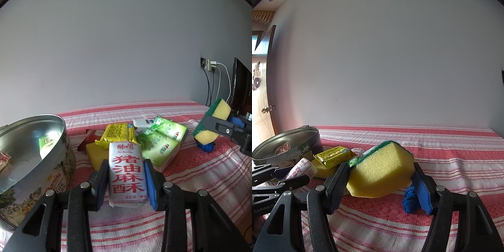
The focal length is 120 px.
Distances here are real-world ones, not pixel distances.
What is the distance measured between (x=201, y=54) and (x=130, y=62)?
0.52 metres

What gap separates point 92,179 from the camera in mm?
85

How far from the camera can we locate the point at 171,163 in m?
0.18

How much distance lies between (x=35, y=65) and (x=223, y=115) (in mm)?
638

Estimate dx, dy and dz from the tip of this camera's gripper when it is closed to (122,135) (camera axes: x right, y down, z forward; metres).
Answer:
(-0.006, -0.028, 0.049)

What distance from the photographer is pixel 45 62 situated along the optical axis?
0.37m

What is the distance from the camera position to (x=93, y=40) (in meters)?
0.40

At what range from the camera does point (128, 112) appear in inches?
16.92

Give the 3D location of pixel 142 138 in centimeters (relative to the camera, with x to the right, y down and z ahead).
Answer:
(2.8, 2.1, 19.7)

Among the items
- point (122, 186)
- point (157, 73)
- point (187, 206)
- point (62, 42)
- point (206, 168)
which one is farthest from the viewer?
point (157, 73)

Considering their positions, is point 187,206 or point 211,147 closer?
point 187,206

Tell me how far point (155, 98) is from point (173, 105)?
4.49 inches

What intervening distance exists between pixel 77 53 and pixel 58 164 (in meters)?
0.47

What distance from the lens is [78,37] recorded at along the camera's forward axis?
37.2 centimetres

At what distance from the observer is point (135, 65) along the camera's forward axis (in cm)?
49.9

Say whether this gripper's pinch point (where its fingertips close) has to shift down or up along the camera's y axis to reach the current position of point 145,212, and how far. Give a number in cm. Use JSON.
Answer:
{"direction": "down", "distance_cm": 5.8}

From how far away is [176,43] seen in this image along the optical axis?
493mm

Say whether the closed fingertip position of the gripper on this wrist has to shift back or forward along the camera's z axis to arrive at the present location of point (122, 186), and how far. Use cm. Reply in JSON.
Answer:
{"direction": "back", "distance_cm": 4.0}

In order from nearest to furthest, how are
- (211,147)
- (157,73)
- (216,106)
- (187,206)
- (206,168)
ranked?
(187,206), (216,106), (206,168), (211,147), (157,73)

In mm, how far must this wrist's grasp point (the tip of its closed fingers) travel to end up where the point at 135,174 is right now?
33

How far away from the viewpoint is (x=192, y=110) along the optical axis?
0.46m

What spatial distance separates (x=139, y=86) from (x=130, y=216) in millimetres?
534

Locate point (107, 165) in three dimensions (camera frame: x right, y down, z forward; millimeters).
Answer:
(-17, 37, 105)

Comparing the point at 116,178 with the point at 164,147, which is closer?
the point at 116,178

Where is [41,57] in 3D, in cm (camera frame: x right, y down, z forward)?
(-36.8, -30.6, 35.4)

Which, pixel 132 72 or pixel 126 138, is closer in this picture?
pixel 126 138

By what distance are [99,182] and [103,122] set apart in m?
0.28
